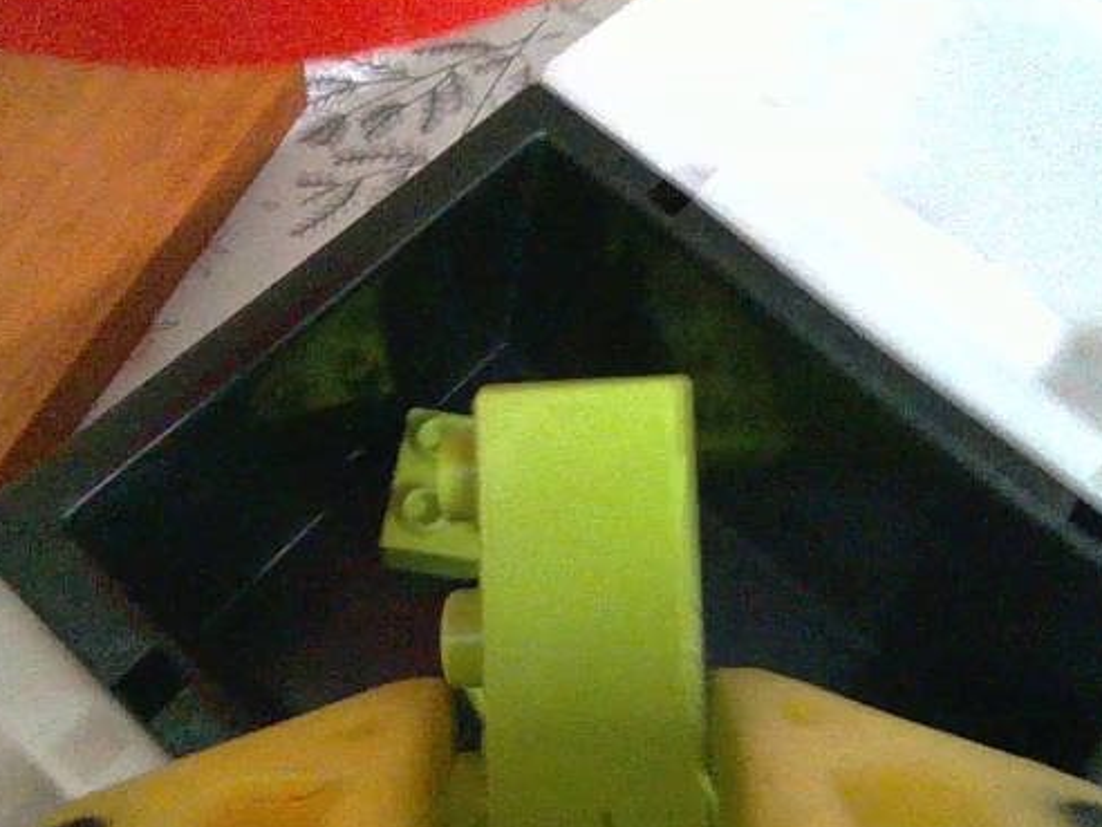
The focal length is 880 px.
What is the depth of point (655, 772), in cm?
7.8
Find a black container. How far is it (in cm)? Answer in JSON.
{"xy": [894, 563], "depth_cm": 17.5}
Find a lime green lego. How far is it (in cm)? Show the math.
Location: (419, 496)
Opposite edges: (430, 411), (430, 572)
Size in the image = 572 − 411 = 161 px
Physical size ≈ 3.5 cm
Depth = focal length × physical size / size in the image = 880 × 3.5 / 161 = 19.1 cm
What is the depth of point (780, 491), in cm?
18.4
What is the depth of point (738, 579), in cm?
20.6
